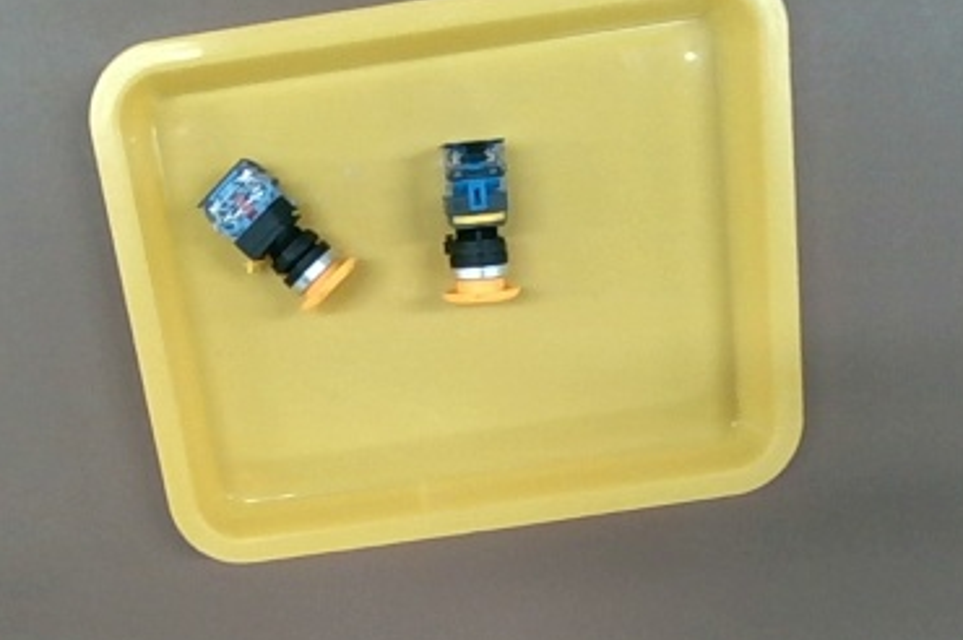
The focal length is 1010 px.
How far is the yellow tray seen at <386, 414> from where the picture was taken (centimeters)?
Depth: 54.3 centimeters.

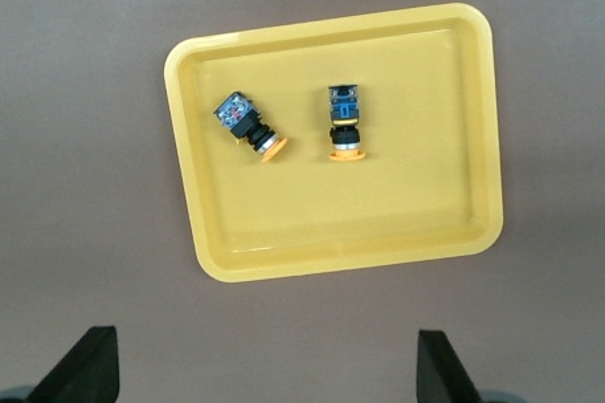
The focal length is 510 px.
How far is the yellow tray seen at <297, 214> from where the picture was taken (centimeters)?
Depth: 57.4 centimeters.

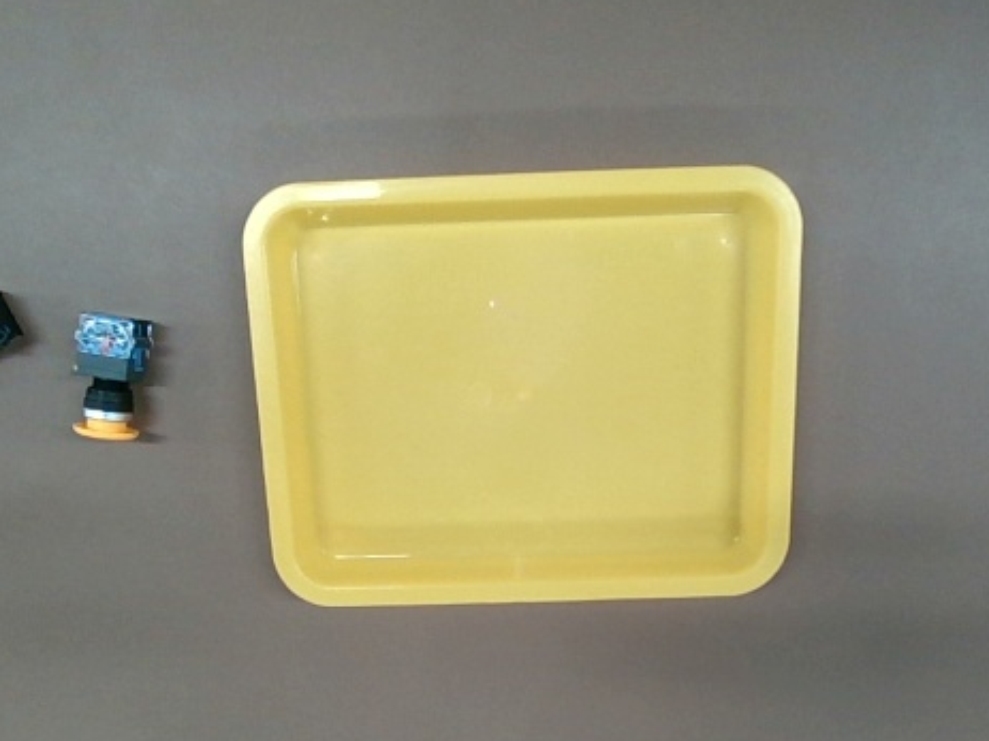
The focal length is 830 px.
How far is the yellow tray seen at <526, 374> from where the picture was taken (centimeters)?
Depth: 53.1 centimeters.

